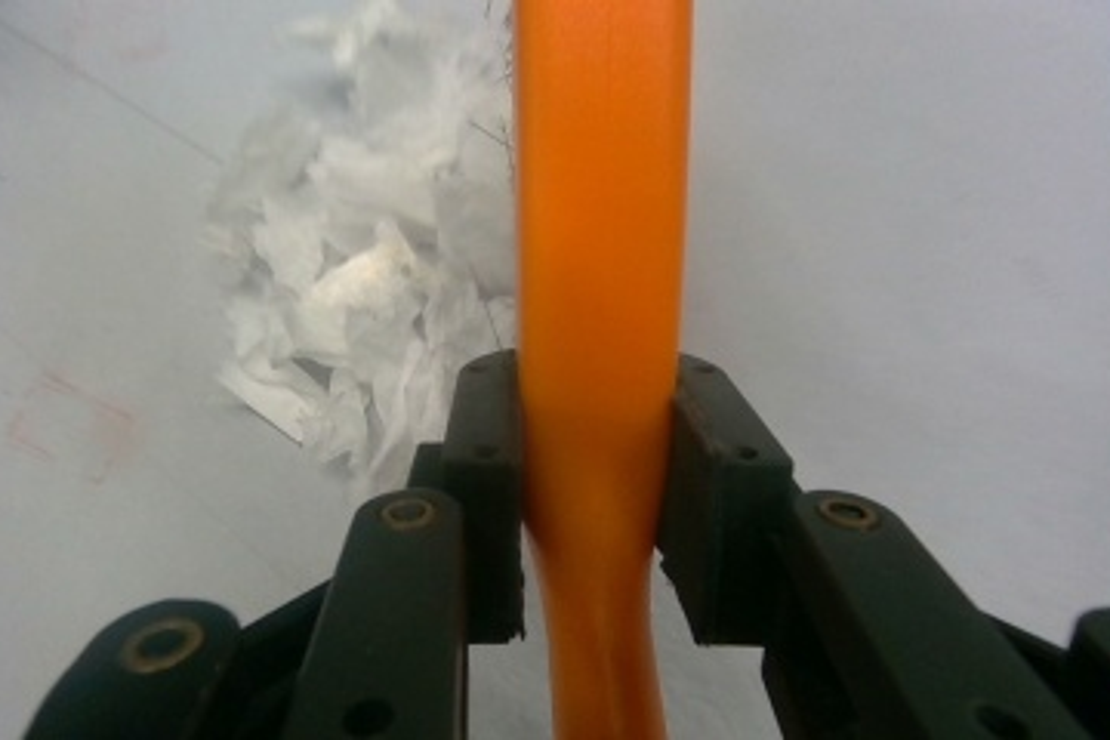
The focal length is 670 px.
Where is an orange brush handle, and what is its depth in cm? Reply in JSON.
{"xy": [602, 50], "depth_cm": 8.0}
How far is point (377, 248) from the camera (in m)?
0.210
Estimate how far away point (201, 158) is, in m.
0.234
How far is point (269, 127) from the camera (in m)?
0.230
